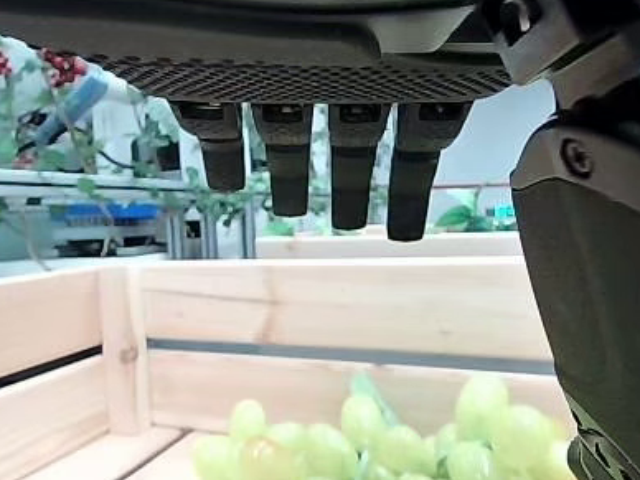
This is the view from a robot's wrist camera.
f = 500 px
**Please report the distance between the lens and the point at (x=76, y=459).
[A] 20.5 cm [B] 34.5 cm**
[B]

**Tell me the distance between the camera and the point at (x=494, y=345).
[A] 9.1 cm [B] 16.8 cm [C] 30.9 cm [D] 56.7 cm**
[C]

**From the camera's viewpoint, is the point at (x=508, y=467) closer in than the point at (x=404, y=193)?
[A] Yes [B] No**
[B]

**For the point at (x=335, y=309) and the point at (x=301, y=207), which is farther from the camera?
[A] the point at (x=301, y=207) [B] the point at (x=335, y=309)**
[B]

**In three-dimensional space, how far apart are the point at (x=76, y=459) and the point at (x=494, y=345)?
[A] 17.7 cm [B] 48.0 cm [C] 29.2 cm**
[C]

